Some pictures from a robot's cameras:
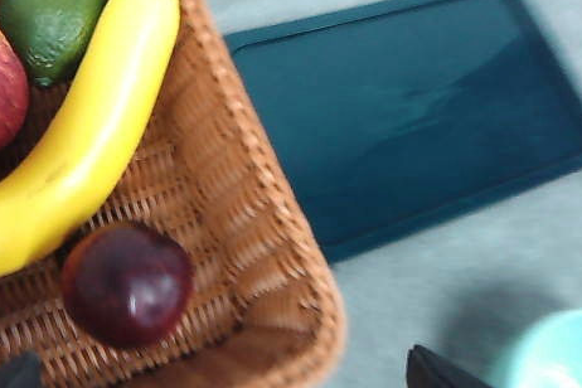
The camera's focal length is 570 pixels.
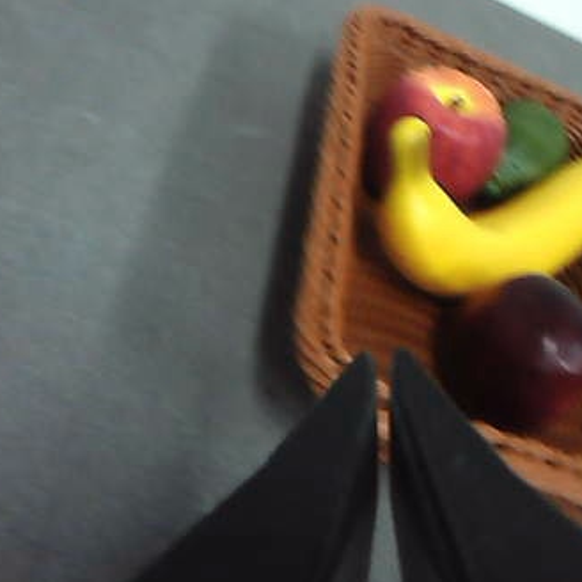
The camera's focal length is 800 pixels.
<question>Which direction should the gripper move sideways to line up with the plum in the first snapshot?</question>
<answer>left</answer>
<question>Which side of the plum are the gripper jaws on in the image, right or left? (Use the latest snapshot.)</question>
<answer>left</answer>
